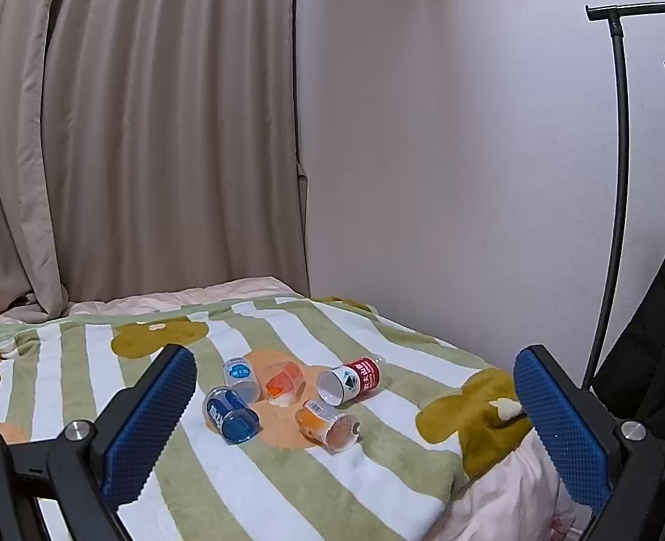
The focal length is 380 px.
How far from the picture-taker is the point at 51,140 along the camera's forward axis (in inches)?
35.06

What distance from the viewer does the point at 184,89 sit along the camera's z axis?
3.551 feet

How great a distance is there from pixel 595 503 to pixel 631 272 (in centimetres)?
61.3

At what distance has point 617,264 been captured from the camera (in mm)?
376

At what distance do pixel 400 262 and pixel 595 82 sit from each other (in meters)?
0.643

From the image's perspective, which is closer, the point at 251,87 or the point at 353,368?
the point at 353,368

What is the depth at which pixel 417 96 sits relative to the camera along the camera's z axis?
0.805 metres

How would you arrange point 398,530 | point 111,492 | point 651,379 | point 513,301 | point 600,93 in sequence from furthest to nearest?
1. point 513,301
2. point 600,93
3. point 651,379
4. point 398,530
5. point 111,492

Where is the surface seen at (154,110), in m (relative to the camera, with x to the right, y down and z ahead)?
(-0.586, -0.504, 1.053)

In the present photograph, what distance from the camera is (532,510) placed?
38.3 centimetres

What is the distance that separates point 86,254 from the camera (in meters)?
1.044

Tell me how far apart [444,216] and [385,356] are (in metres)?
0.342

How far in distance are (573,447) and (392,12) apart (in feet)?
3.308

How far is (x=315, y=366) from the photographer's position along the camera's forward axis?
683 millimetres

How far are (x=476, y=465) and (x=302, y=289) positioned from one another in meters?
1.050

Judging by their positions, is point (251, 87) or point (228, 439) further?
point (251, 87)

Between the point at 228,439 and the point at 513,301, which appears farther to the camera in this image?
the point at 513,301

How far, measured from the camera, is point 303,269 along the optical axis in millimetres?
1399

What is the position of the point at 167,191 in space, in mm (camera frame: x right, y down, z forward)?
(-547, -249, 1149)

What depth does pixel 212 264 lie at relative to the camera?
1.250 m

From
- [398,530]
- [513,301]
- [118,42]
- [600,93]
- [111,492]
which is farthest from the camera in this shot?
[118,42]

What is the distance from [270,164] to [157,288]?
576mm

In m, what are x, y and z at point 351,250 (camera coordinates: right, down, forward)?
(0.058, -0.060, 1.143)
